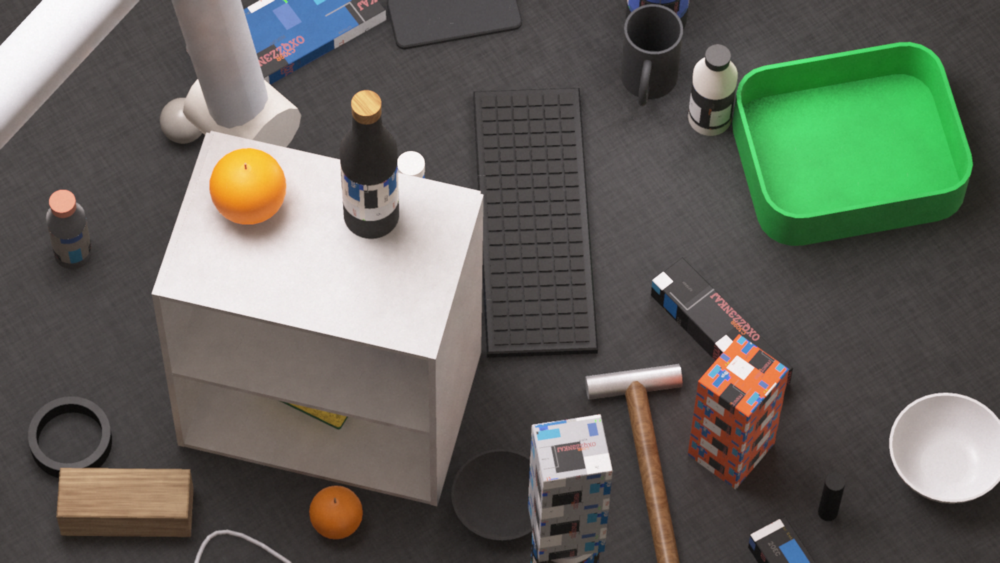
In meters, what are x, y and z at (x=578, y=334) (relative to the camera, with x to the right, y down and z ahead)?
(0.092, 0.062, 3.915)

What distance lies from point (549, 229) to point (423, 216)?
43.2 cm

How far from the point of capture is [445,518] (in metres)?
3.82

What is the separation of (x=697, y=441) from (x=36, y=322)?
0.79m

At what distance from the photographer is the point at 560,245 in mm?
3970

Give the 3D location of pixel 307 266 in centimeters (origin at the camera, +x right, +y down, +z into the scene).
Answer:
(-20.4, -1.6, 354.6)

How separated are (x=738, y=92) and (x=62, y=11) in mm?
966

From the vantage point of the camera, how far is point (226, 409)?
387.4 cm

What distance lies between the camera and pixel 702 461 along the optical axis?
384.7 centimetres

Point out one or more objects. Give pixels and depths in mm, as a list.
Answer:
- box (569, 487): 3401 mm

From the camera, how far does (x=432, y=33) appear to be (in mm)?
4117

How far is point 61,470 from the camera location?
12.413ft

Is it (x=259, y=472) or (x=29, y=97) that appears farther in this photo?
(x=259, y=472)

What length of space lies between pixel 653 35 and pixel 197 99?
60.2 centimetres

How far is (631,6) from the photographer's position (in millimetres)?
4090

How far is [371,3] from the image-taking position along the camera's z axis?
4.12 metres

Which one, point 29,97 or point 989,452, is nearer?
point 29,97

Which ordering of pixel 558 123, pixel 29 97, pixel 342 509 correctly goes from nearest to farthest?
pixel 29 97 → pixel 342 509 → pixel 558 123
